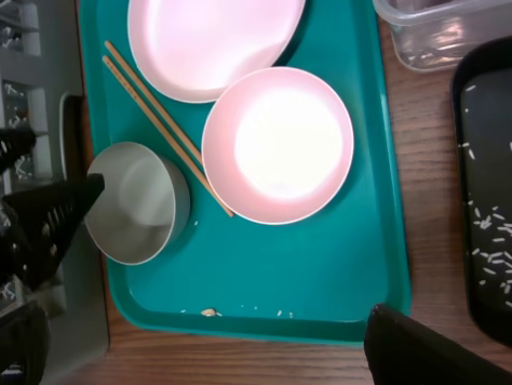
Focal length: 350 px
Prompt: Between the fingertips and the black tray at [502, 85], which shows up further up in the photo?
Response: the black tray at [502, 85]

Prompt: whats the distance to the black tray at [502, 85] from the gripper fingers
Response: 27.0 cm

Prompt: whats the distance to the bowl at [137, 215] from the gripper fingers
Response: 30.8 cm

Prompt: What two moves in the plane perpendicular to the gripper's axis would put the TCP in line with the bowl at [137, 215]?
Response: left by 7.8 cm / down by 11.5 cm

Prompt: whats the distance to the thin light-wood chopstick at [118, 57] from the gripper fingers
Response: 37.0 cm

